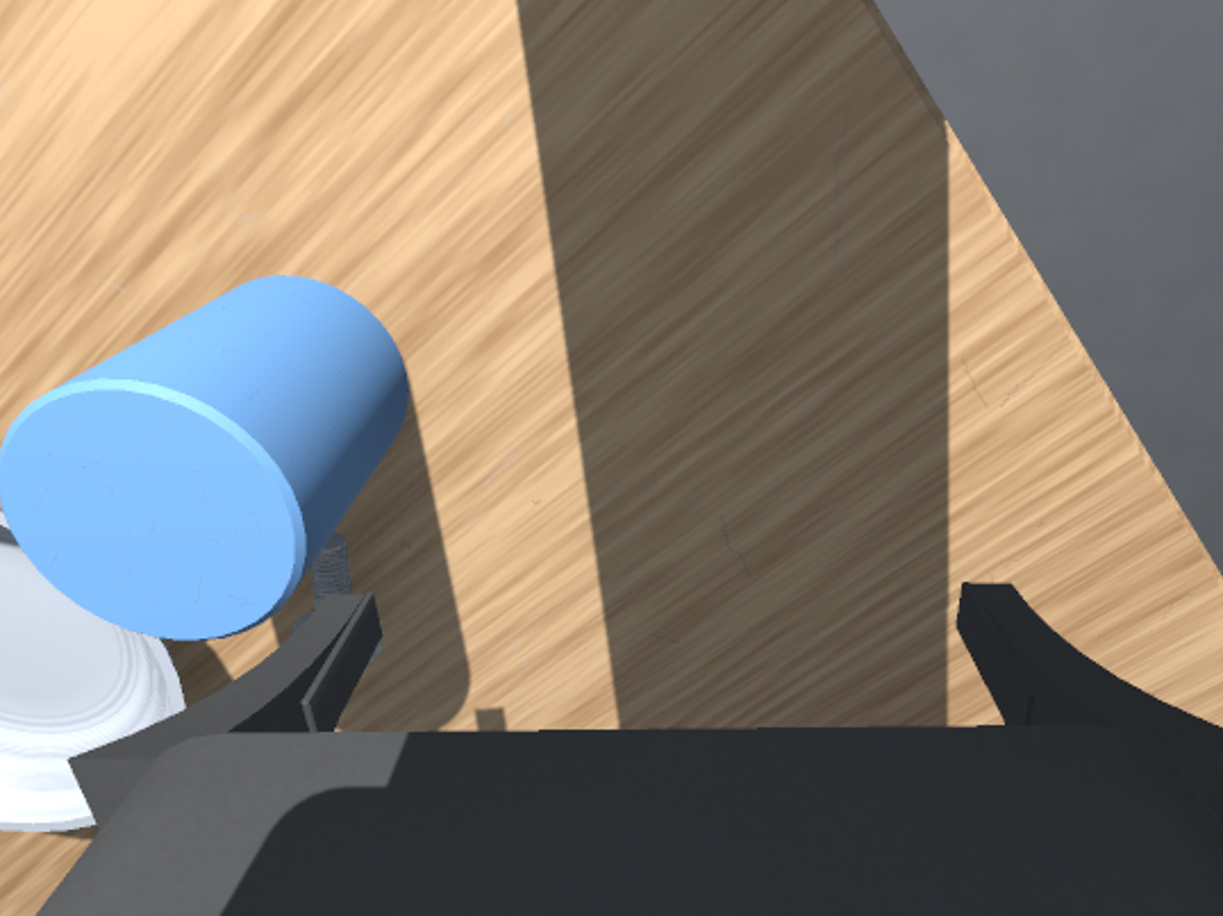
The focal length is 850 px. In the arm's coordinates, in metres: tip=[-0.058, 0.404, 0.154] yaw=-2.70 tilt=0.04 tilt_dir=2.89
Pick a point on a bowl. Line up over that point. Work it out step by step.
Bowl: at (17, 676)
Where the gripper would land: (659, 451)
Offset right in the image ≈ -0.156 m
Offset up in the image ≈ -0.050 m
Image right, in the arm's axes = (cos(yaw), sin(yaw)) = (cos(-2.70), sin(-2.70)) = (-0.904, -0.427)
Image up, in the arm's axes = (-sin(yaw), cos(yaw)) = (0.427, -0.904)
Move = offset right × image right + offset up × image up = -0.156 × (-0.904, -0.427) + (-0.050) × (0.427, -0.904) = (0.120, 0.112) m
Goal = tip + move = (-0.058, 0.404) + (0.120, 0.112) = (0.062, 0.516) m
Length of the move = √(0.120² + 0.112²) = 0.164 m
Lined up already (within 0.02 m)? 0.164 ≥ 0.02, so no
